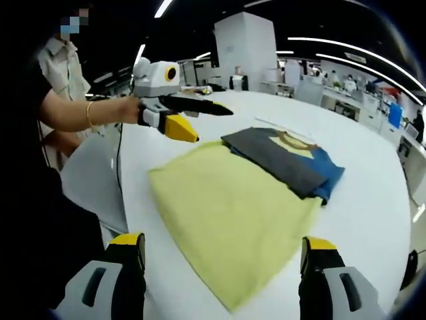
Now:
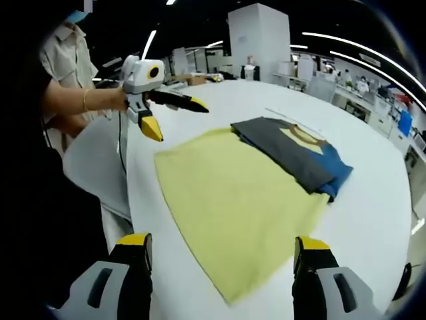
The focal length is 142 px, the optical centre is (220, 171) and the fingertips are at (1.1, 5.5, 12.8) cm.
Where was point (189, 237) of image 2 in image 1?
[186, 249]
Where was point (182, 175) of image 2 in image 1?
[176, 190]
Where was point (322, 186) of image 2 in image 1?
[314, 190]
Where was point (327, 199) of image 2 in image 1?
[320, 202]
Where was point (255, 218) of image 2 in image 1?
[250, 227]
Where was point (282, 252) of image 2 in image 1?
[279, 257]
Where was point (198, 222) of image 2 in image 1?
[193, 234]
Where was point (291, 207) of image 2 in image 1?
[285, 214]
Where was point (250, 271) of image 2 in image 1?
[249, 277]
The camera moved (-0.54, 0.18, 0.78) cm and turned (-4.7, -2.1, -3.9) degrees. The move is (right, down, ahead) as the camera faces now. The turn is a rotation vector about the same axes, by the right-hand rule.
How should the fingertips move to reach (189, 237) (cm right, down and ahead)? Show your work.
In image 1: (186, 249)
Lens distortion: too large to triangulate
Depth by eye ≈ 19.3 cm
Right of the camera ≈ -4.7 cm
Down from the camera ≈ 10.0 cm
From the fingertips = (right, down, depth) − fingertips = (-4.7, 10.0, 19.3) − (1.1, 5.5, 12.8) = (-5.8, 4.5, 6.5) cm
Is that point where the fingertips would close? no
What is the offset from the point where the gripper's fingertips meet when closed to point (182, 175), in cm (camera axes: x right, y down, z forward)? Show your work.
In image 1: (176, 190)
Lens distortion: small
Corrected for the turn = (176, 190) rotated by (4.7, 2.1, 3.9) degrees = (181, 175)
Parallax in x = 181 − 182 = -1 px, too small to triangulate
Depth by eye ≈ 29.3 cm
Right of the camera ≈ -8.1 cm
Down from the camera ≈ 0.8 cm
From the fingertips = (right, down, depth) − fingertips = (-8.1, 0.8, 29.3) − (1.1, 5.5, 12.8) = (-9.2, -4.7, 16.5) cm
Is that point where the fingertips would close? no
